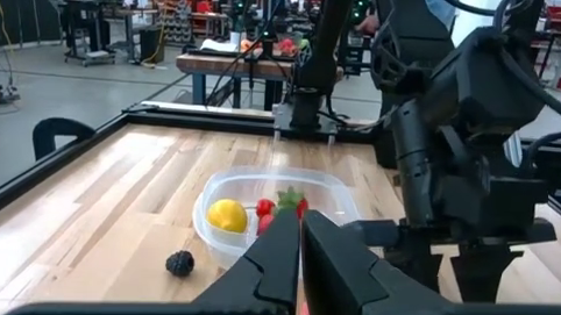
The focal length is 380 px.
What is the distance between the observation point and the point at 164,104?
0.829 m

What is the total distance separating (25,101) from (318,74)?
3.397 meters

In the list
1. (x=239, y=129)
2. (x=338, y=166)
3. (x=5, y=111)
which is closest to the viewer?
(x=338, y=166)

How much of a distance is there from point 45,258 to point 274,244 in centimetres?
36.1

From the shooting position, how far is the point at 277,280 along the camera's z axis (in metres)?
0.065

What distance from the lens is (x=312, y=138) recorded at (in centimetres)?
76.0

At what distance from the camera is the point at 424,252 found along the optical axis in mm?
296

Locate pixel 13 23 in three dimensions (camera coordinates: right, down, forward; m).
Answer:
(-2.876, -1.441, 3.962)

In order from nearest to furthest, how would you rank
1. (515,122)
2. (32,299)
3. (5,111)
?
(515,122), (32,299), (5,111)

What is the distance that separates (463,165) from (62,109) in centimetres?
336.3

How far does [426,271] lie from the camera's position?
0.972 feet

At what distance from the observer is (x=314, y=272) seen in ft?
0.278

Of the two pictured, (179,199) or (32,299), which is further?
(179,199)

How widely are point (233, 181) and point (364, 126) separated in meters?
0.393

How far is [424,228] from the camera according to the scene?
0.977ft

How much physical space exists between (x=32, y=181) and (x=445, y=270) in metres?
0.510

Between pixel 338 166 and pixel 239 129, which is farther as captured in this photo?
pixel 239 129

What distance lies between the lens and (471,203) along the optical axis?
0.884 ft

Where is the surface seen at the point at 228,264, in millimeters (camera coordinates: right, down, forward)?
(-51, 105, 366)

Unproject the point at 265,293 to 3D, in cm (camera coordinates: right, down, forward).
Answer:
(-0.2, 2.2, 6.0)

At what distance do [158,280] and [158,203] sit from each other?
134 mm

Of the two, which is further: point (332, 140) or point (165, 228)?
point (332, 140)

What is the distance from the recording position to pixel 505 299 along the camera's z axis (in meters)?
0.369
